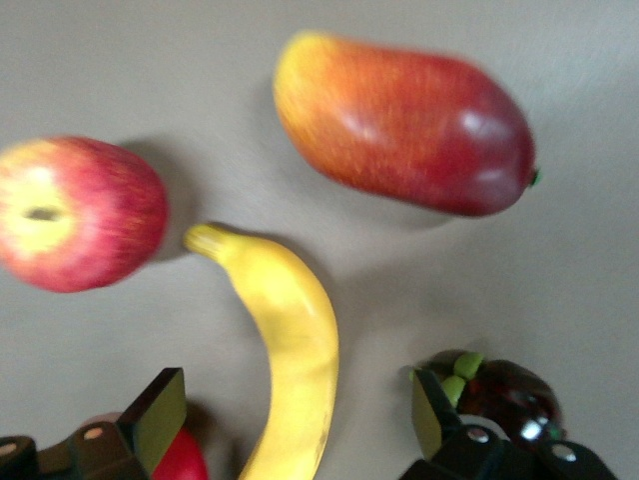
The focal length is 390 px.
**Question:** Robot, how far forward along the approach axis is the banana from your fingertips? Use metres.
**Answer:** approx. 0.027 metres

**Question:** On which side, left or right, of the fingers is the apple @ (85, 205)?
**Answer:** left

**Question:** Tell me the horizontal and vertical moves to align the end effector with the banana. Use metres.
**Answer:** 0.008 metres to the left, 0.034 metres up

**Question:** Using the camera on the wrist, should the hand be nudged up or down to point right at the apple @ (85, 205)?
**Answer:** up

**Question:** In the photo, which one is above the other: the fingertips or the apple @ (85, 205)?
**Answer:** the apple @ (85, 205)

